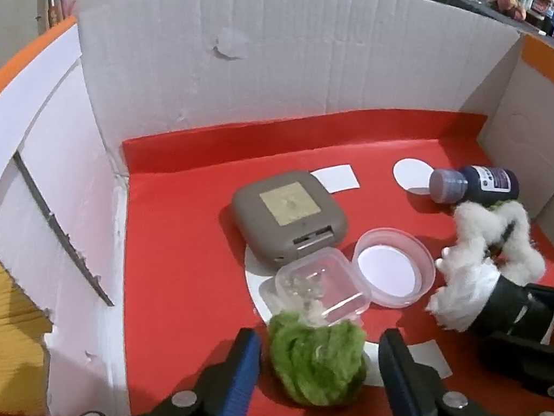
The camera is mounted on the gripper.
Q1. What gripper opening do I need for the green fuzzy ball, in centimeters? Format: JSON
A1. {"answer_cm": 3.3}

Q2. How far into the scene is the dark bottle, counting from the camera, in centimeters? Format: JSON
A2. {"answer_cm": 17.7}

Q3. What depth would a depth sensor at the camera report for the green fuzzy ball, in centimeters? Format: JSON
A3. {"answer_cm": 10.7}

